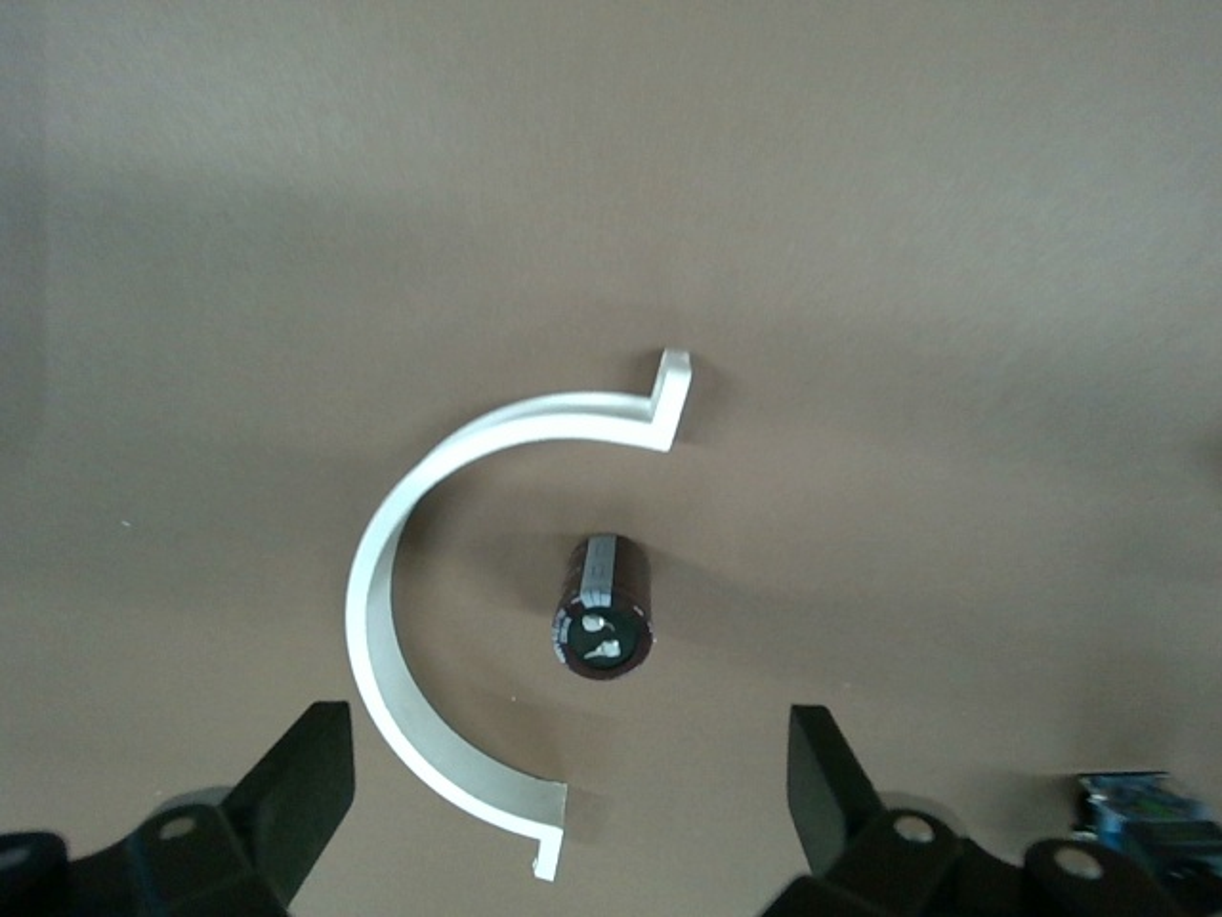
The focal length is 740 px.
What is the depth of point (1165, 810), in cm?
26.6
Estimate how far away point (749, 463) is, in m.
0.25
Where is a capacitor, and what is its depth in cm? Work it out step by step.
Pixel: (600, 629)
Opposite edges: (558, 606), (650, 606)
Size in the image = 650 - 558 = 92 px
Physical size ≈ 2.7 cm
Depth = focal length * physical size / size in the image = 740 * 2.7 / 92 = 21.7 cm
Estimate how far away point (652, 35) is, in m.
0.21
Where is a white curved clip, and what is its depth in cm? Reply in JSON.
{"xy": [524, 803], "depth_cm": 27.2}
